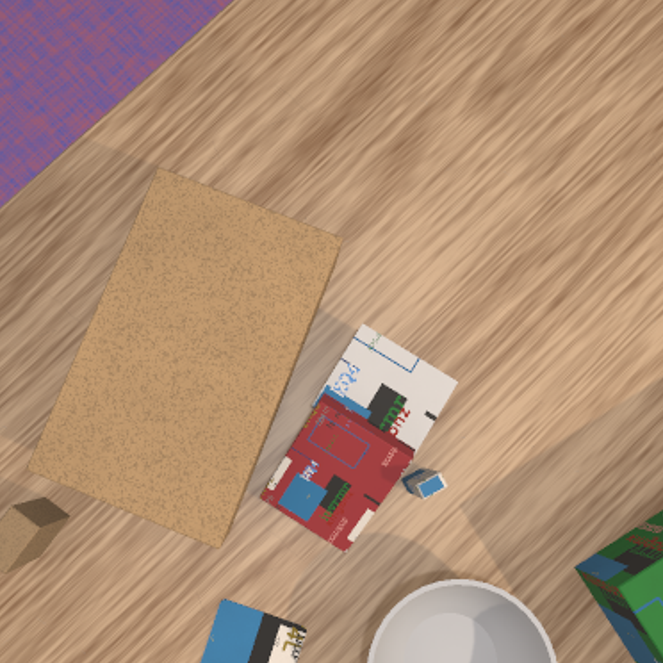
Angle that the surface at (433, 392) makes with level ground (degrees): 0
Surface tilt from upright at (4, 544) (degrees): 90
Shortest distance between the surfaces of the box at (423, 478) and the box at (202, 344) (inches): 3.3
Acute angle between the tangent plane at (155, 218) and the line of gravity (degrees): 90
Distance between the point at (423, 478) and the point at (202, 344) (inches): 5.5
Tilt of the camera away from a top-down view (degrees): 9
